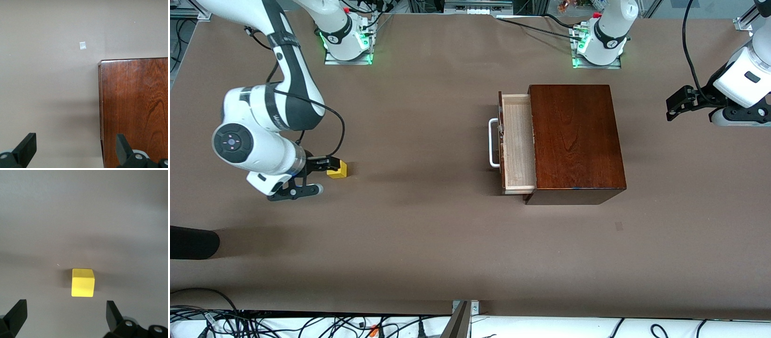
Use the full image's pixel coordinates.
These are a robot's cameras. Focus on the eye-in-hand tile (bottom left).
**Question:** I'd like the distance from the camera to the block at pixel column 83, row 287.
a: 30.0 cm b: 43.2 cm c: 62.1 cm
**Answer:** a

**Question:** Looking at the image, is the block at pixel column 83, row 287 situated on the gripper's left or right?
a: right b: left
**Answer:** a

